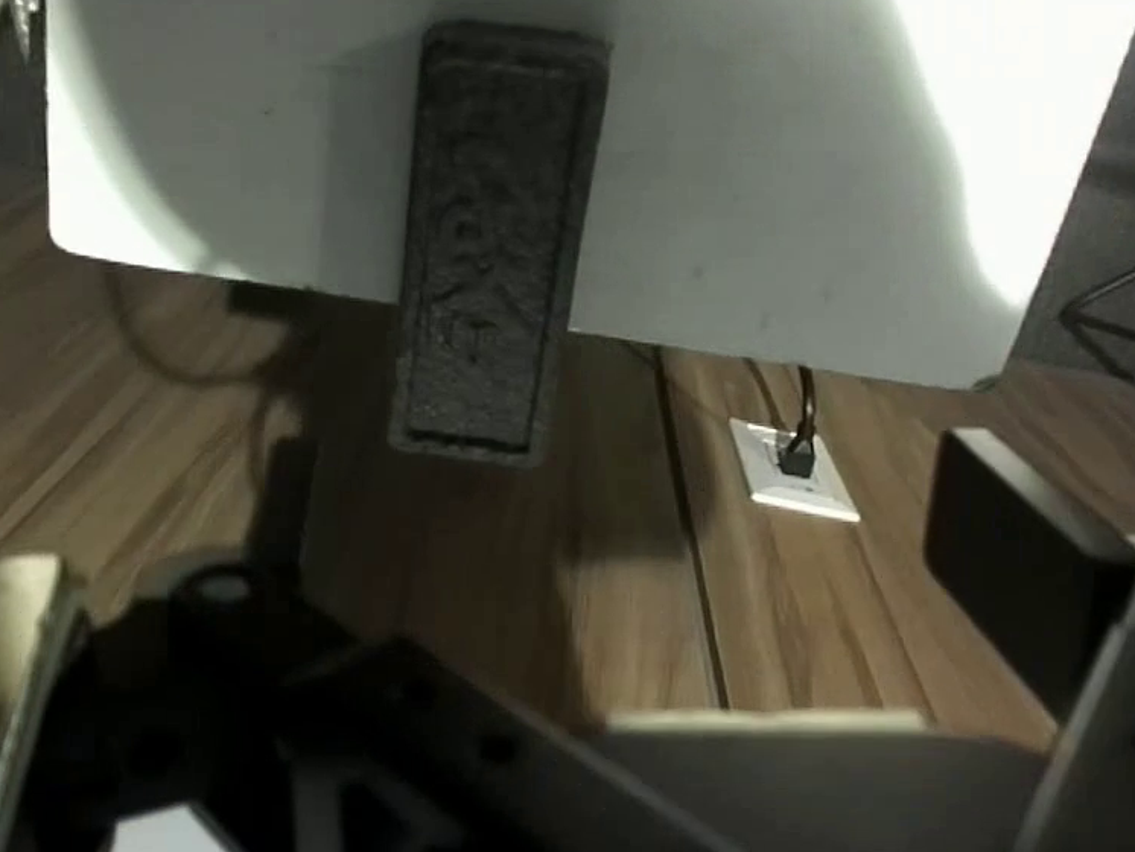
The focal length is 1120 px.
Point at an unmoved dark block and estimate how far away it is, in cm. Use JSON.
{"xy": [498, 242], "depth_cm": 32.4}
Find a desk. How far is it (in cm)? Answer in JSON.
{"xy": [753, 190], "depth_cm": 32.4}
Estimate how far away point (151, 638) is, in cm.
11.1
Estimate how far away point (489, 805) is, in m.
0.08
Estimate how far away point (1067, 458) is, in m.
1.08
